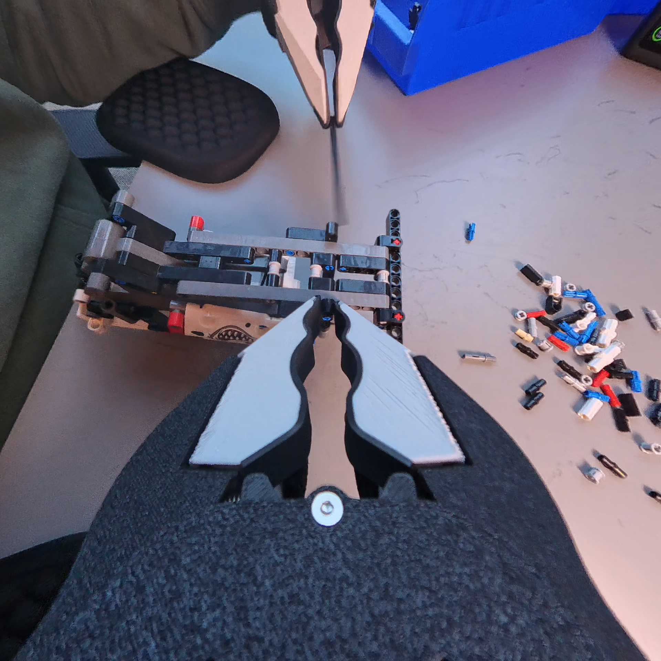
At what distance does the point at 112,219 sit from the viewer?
0.494 feet

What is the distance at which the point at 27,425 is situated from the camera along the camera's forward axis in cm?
19.7

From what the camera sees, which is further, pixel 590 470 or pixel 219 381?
pixel 590 470

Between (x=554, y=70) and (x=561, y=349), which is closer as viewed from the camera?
(x=561, y=349)

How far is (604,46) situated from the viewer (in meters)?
0.334

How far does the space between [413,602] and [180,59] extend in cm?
45.4

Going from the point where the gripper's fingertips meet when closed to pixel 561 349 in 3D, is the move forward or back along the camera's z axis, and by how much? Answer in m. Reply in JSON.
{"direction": "forward", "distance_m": 0.060}

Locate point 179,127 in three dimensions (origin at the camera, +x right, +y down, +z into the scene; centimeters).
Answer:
(-14.4, -19.4, 26.5)

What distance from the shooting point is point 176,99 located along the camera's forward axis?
278mm

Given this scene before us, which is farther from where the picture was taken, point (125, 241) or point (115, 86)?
point (115, 86)

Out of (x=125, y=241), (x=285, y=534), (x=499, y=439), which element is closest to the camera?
(x=285, y=534)

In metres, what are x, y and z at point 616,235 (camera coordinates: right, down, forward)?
(0.255, -0.085, 0.248)

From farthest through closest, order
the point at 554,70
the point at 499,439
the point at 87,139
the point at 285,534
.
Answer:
1. the point at 87,139
2. the point at 554,70
3. the point at 499,439
4. the point at 285,534

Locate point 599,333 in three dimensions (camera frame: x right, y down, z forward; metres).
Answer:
(0.209, 0.002, 0.216)

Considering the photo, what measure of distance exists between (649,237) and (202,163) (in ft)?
1.338

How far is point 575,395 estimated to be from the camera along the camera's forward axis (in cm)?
20.3

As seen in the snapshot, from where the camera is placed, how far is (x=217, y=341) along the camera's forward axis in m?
0.218

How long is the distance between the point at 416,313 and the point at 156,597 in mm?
214

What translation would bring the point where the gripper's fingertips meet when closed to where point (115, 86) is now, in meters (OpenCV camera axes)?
(-0.227, -0.243, 0.140)

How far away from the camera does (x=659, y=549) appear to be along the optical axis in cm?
17.2

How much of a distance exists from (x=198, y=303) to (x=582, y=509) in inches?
10.72

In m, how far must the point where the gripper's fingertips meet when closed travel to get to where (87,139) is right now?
0.461

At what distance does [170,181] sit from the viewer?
269mm

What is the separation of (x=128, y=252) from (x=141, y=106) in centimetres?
23.9

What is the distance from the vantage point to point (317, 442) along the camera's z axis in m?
0.194

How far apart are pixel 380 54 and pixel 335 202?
0.195 m

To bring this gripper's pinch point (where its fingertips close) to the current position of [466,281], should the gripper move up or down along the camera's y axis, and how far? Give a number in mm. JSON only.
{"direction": "up", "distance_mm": 27}
